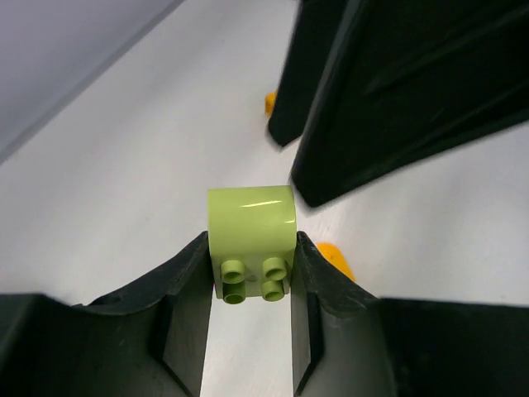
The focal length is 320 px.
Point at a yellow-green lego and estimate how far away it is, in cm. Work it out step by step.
Pixel: (252, 229)
Edge pixels: (209, 247), (295, 243)
Size in the image = √((295 − 209)² + (247 − 243)²) = 86 px
Physical size ≈ 3.0 cm
Depth = focal length × physical size ÷ size in the image = 320 × 3.0 ÷ 86 = 11.2 cm
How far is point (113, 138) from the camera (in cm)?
43.5
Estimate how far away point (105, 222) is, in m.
0.378
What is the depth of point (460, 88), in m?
0.080
